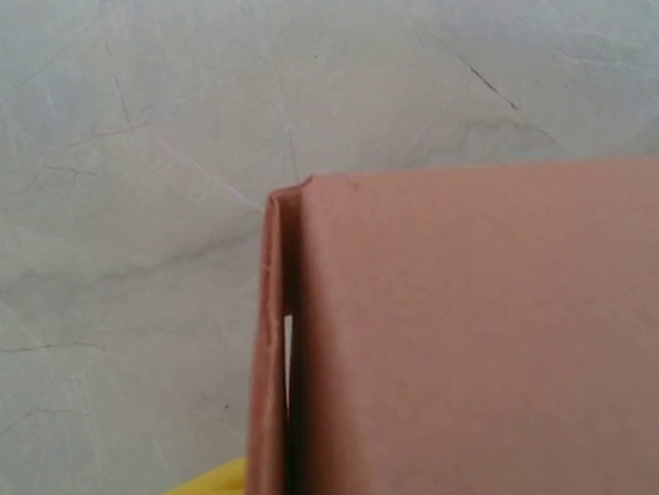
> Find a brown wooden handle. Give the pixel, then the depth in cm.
no brown wooden handle in this image
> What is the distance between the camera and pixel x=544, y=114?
16.4 centimeters
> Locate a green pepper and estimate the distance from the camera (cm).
not visible
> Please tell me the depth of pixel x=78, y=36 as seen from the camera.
15.0 centimeters
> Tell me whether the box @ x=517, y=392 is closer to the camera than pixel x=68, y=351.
yep
